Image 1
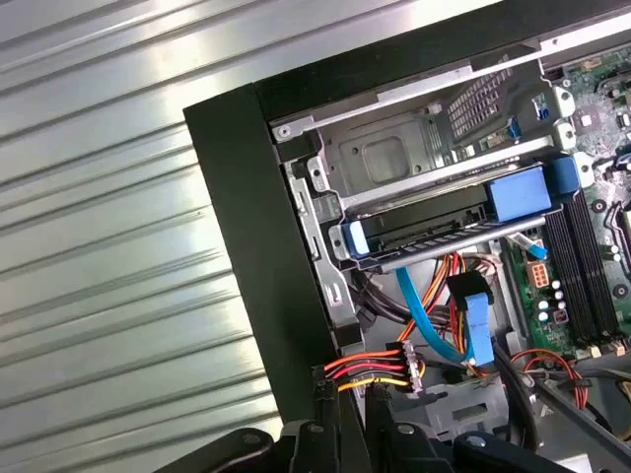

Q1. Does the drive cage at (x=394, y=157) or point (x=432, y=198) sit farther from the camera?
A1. drive cage at (x=394, y=157)

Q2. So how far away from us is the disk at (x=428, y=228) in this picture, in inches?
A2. 7.8

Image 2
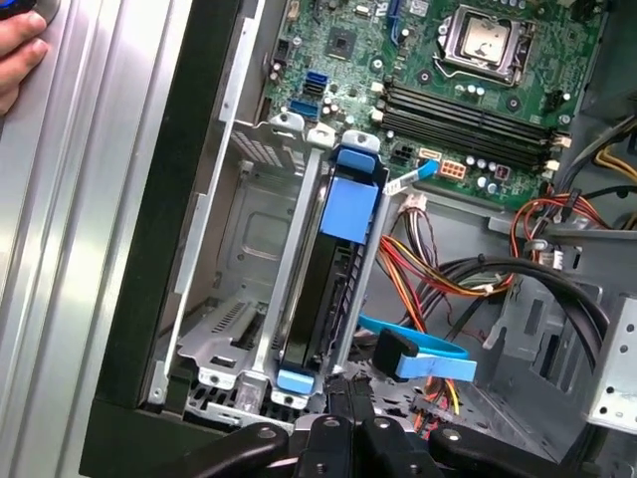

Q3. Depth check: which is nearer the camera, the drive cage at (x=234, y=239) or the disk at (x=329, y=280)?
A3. disk

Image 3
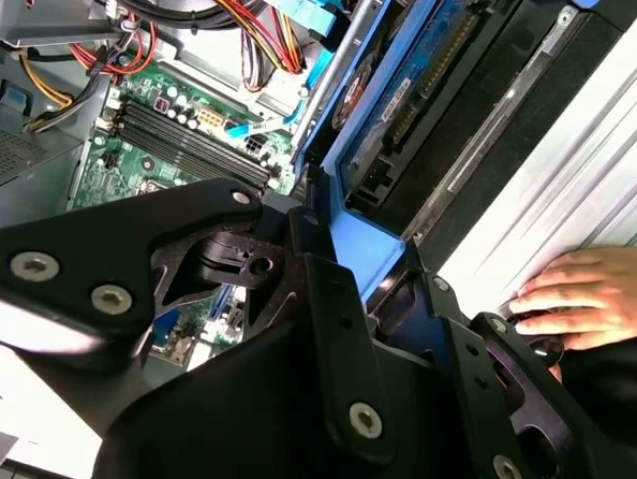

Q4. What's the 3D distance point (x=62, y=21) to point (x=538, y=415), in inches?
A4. 11.9

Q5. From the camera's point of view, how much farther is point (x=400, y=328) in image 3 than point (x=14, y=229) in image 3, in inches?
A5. 2.0

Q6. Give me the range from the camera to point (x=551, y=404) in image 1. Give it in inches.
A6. 11.4

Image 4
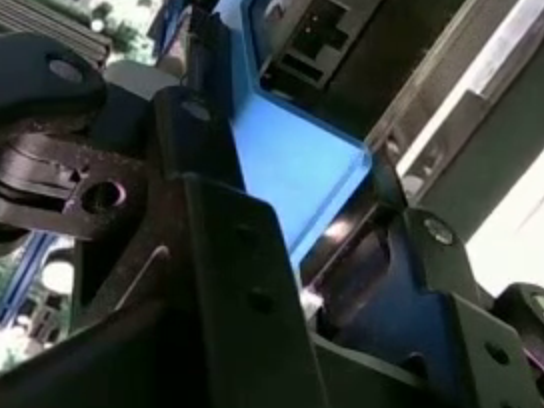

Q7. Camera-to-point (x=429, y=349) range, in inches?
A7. 4.0

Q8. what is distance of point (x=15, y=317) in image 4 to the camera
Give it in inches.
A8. 16.5

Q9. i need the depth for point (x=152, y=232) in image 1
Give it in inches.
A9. 14.2

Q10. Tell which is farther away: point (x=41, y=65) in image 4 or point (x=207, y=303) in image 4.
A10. point (x=41, y=65) in image 4

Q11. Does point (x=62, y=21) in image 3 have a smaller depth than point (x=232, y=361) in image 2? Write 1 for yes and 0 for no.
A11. 0

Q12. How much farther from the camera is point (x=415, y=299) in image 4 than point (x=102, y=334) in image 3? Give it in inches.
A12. 1.9

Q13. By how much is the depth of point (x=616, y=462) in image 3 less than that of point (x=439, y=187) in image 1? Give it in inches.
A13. 4.4

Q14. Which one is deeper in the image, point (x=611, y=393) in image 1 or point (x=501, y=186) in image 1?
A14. point (x=611, y=393) in image 1

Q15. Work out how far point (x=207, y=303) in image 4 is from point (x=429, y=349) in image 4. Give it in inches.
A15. 1.4

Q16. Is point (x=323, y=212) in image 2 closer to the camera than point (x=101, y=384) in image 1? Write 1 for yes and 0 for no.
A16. 1

